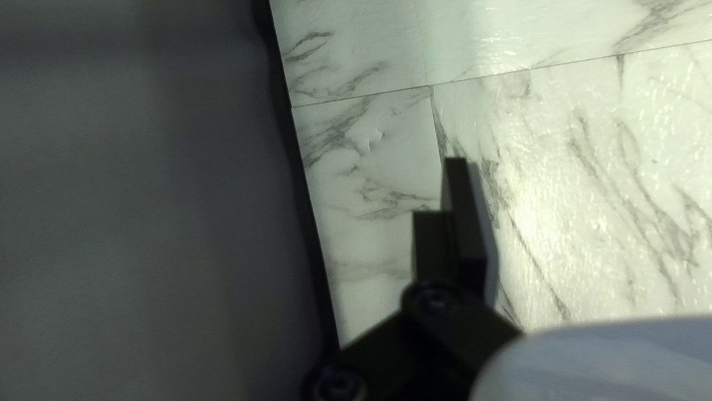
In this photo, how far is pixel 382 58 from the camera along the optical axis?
609 mm

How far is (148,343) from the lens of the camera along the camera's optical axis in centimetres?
50.1

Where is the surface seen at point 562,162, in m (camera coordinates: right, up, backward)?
(0.194, 0.036, -0.567)

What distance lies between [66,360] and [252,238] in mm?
221

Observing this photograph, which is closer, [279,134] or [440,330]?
[440,330]

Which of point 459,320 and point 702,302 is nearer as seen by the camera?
point 459,320

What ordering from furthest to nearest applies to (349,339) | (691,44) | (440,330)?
(349,339), (691,44), (440,330)

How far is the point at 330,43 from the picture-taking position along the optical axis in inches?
24.66

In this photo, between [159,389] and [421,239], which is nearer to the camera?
[421,239]

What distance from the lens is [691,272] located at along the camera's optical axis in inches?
21.57

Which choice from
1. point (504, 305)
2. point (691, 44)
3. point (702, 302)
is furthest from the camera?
point (504, 305)

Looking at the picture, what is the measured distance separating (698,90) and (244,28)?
1.436 feet

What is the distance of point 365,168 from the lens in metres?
0.649

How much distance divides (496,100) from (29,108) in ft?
1.267

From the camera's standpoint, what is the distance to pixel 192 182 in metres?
0.558

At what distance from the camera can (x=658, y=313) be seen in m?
0.570

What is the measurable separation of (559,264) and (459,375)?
0.537 metres

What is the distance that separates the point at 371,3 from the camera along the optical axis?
59.8cm

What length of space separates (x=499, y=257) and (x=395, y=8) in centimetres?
26.9

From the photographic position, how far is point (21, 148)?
1.381 feet

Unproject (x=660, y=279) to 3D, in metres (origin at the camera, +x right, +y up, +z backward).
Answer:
(0.285, -0.074, -0.561)

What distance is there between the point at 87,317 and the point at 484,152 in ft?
1.219

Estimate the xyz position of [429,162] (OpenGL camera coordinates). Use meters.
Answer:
(0.075, 0.038, -0.619)
